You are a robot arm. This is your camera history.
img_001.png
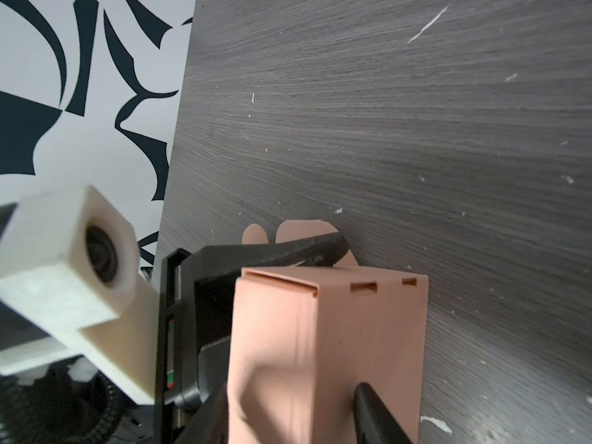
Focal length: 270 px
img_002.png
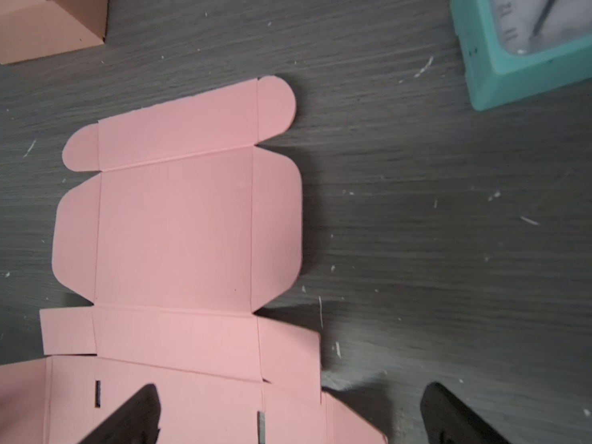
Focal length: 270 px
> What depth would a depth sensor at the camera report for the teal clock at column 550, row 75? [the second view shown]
about 11.2 cm
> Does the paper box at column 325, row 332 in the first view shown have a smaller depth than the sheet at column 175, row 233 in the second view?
yes
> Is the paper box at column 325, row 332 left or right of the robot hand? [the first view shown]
right
